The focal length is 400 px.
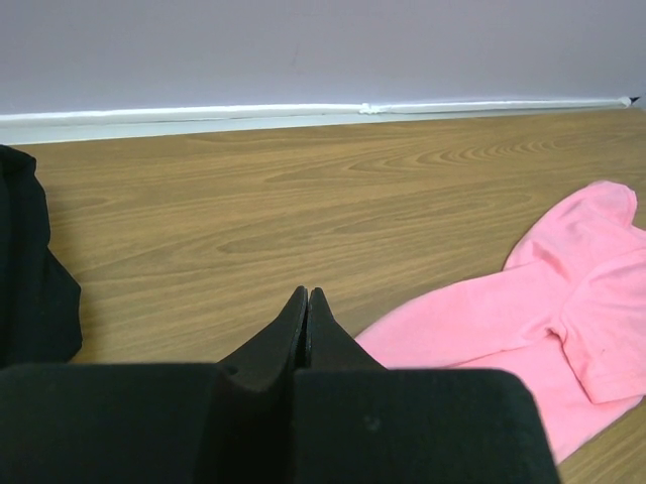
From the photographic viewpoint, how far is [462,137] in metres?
0.519

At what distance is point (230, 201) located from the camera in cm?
38.5

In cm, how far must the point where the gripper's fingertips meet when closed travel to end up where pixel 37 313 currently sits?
20.7

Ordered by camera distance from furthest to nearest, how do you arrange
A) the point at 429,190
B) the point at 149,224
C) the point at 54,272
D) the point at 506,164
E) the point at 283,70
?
the point at 506,164 → the point at 429,190 → the point at 283,70 → the point at 149,224 → the point at 54,272

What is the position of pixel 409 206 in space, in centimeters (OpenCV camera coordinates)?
(9.3, -4.5, 44.0)

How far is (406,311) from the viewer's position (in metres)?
0.360

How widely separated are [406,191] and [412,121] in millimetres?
117

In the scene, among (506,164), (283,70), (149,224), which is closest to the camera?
(149,224)

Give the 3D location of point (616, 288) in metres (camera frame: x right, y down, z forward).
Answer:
(0.315, 0.045, 0.423)

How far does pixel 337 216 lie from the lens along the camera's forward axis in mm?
409

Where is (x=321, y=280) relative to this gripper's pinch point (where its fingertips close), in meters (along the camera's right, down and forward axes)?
(0.003, 0.013, 0.220)

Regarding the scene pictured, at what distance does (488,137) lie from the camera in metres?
0.533

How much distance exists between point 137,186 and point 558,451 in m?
0.446

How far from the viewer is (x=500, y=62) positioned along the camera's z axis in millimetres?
517

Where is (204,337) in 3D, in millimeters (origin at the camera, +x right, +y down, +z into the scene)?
(-98, 73, 319)

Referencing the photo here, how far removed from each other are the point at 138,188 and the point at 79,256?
0.269 ft

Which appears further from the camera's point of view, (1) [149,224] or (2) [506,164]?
(2) [506,164]

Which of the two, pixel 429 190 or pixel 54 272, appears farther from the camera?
pixel 429 190

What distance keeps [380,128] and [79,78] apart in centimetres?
32.2

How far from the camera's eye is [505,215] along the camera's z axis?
0.471 metres

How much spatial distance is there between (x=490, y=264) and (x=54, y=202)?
1.407 feet

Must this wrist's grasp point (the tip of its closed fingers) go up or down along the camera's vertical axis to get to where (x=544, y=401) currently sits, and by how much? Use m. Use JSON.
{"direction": "down", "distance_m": 0.123}

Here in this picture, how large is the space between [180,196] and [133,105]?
12.2 cm

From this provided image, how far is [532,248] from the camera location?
43.6 cm

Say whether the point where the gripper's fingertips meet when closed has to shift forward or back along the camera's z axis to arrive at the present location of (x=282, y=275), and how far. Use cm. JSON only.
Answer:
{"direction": "forward", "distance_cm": 21.2}

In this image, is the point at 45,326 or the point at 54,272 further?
the point at 54,272

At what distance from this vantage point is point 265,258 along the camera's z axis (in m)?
0.366
